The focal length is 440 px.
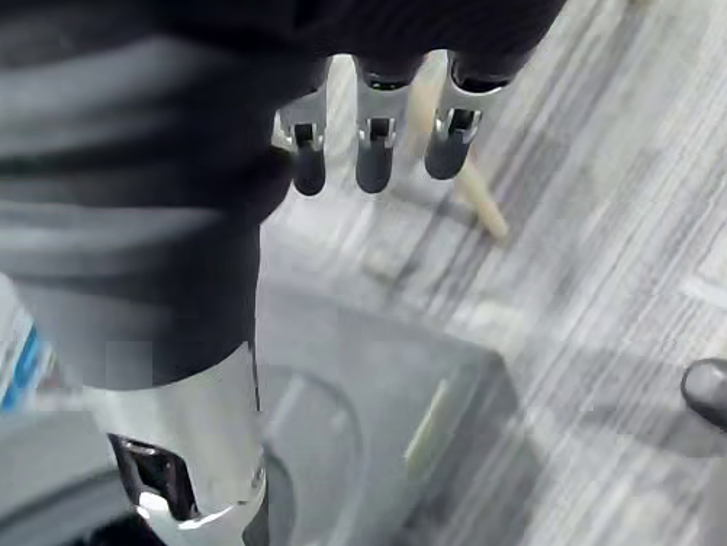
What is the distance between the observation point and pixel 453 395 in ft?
1.826

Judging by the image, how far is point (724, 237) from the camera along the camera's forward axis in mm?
518

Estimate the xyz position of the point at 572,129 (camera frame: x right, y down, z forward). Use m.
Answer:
(0.277, -0.191, 0.619)

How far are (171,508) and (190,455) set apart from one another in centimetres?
1.6

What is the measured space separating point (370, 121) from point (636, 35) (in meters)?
0.628

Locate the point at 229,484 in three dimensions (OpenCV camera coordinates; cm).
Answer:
(-2.3, 3.6, 7.3)

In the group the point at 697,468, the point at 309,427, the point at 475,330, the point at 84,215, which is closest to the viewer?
the point at 84,215

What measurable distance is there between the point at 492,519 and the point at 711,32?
0.653 meters

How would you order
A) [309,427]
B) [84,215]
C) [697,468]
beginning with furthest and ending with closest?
[697,468] → [309,427] → [84,215]

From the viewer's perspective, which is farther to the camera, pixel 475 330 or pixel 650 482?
pixel 475 330

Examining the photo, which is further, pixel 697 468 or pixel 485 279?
pixel 485 279

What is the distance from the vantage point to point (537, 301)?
591 mm

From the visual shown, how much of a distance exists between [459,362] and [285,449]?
301 mm

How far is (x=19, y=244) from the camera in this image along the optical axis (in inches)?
1.81

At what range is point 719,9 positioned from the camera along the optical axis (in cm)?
57.1

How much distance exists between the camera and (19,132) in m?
0.041

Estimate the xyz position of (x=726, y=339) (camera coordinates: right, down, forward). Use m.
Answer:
(0.384, 0.071, 0.496)

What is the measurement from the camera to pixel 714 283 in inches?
20.19

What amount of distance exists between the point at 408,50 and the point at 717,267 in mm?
583

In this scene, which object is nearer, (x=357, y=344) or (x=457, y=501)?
(x=357, y=344)

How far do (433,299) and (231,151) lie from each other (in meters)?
0.622

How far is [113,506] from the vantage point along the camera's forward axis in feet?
0.602

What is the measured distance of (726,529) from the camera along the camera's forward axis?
182 millimetres
